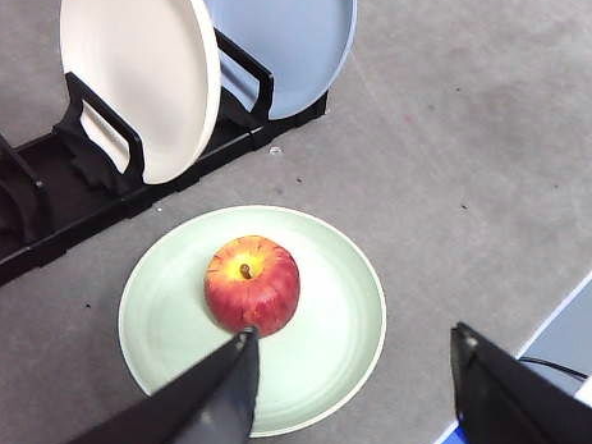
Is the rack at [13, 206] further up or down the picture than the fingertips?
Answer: Up.
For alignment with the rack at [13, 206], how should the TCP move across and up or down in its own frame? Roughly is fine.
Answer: Left by 11 inches, down by 3 inches.
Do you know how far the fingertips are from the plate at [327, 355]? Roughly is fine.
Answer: 13 inches.
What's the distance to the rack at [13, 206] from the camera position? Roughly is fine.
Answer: 19 inches.
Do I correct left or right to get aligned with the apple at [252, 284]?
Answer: Left.
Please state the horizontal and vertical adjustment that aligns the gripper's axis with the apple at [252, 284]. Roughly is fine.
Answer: Left by 3 inches, down by 4 inches.
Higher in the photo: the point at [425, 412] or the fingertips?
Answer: The fingertips.
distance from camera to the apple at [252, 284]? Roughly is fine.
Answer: 17 inches.
